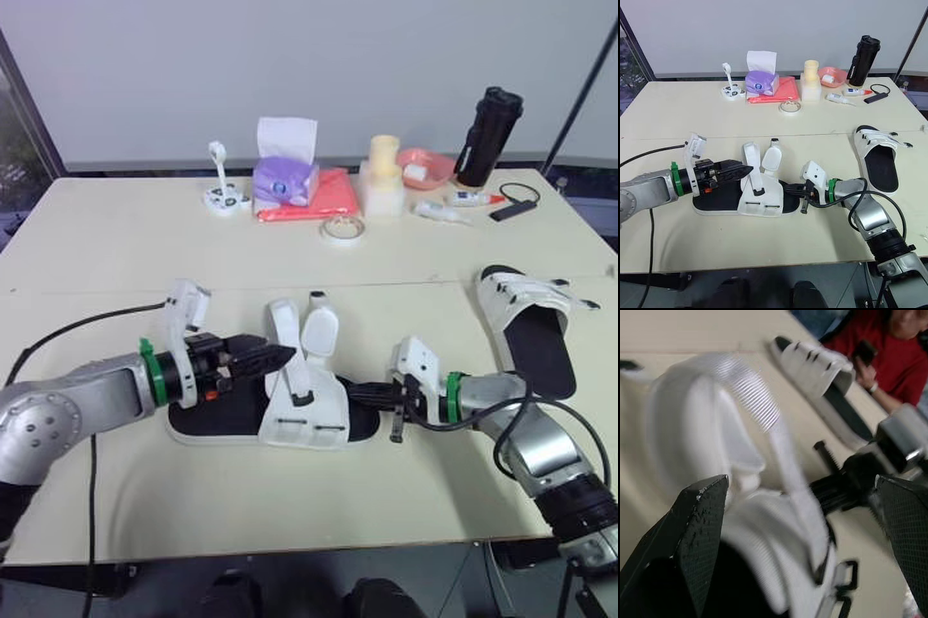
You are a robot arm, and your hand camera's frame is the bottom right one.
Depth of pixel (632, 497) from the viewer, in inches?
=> 6.9 in
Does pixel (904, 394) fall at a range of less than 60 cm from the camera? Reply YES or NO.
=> NO
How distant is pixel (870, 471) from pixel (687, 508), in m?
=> 0.196 m
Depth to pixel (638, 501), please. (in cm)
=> 17.6 cm
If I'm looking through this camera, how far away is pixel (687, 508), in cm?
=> 6.9 cm
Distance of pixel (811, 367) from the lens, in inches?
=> 16.1 in
